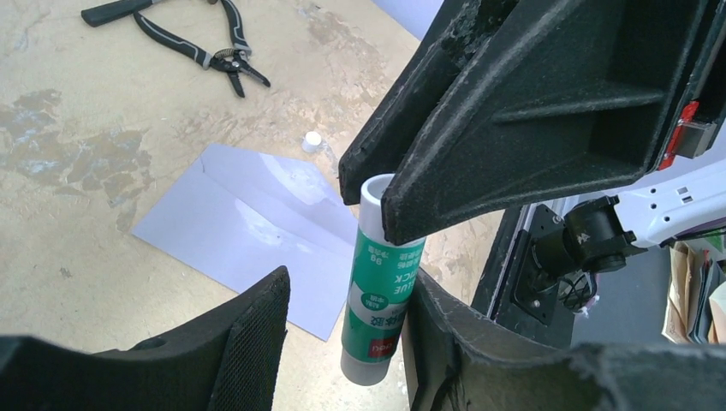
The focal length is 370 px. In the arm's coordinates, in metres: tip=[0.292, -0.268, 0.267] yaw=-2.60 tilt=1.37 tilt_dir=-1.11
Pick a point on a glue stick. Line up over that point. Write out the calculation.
Glue stick: pixel (384, 270)
Where the gripper would land: (348, 269)
Offset right in the image ≈ -0.007 m, ignoring height (the point only appears right of the landing spot because of the viewpoint)
Offset up in the image ≈ -0.017 m
Image right, in the arm's axes = (cos(yaw), sin(yaw)) = (cos(-2.60), sin(-2.60)) = (-0.857, -0.516)
Image up, in the arm's axes = (-sin(yaw), cos(yaw)) = (0.516, -0.857)
Move = offset right * image right + offset up * image up = -0.007 * (-0.857, -0.516) + (-0.017) * (0.516, -0.857) = (-0.003, 0.018) m
New position = tip + move = (0.292, -0.268) + (-0.003, 0.018) = (0.289, -0.250) m
Length of the move = sqrt((-0.003)^2 + 0.018^2) = 0.018 m
Lined up before moving (within 0.02 m)? 0.018 < 0.02, so yes
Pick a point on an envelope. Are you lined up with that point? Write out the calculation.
Envelope: pixel (250, 216)
Where the gripper would land: (348, 269)
Offset right in the image ≈ -0.030 m
Offset up in the image ≈ 0.139 m
Image right, in the arm's axes = (cos(yaw), sin(yaw)) = (cos(-2.60), sin(-2.60)) = (-0.857, -0.516)
Image up, in the arm's axes = (-sin(yaw), cos(yaw)) = (0.516, -0.857)
Move = offset right * image right + offset up * image up = -0.030 * (-0.857, -0.516) + 0.139 * (0.516, -0.857) = (0.097, -0.104) m
New position = tip + move = (0.292, -0.268) + (0.097, -0.104) = (0.389, -0.372) m
Length of the move = sqrt(0.097^2 + (-0.104)^2) = 0.142 m
Lined up (within 0.02 m)? 0.142 >= 0.02, so no
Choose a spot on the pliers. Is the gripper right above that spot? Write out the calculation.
Pliers: pixel (230, 59)
Where the gripper would land: (348, 269)
Offset right in the image ≈ -0.090 m
Offset up in the image ≈ 0.352 m
Image right, in the arm's axes = (cos(yaw), sin(yaw)) = (cos(-2.60), sin(-2.60)) = (-0.857, -0.516)
Image up, in the arm's axes = (-sin(yaw), cos(yaw)) = (0.516, -0.857)
Move = offset right * image right + offset up * image up = -0.090 * (-0.857, -0.516) + 0.352 * (0.516, -0.857) = (0.259, -0.255) m
New position = tip + move = (0.292, -0.268) + (0.259, -0.255) = (0.551, -0.523) m
Length of the move = sqrt(0.259^2 + (-0.255)^2) = 0.363 m
Lined up (within 0.02 m)? 0.363 >= 0.02, so no
